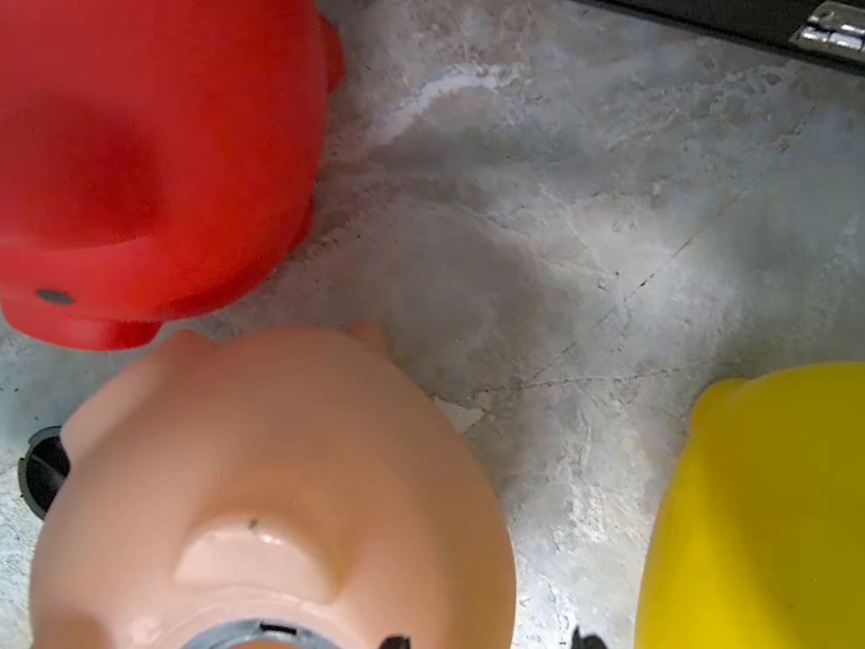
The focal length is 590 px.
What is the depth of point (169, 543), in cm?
11.1
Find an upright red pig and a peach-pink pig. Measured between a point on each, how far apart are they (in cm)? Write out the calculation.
Upright red pig: at (57, 84), depth ~ 11.2 cm
Peach-pink pig: at (257, 505), depth ~ 10.7 cm
Offset across the image ~ 8.3 cm
Depth offset = 11.2 - 10.7 = 0.5 cm
Straight-line distance = sqrt(offset across the image**2 + depth offset**2) = sqrt(8.3**2 + 0.5**2) = 8.3 cm
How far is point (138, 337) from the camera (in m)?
0.160
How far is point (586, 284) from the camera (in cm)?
19.5
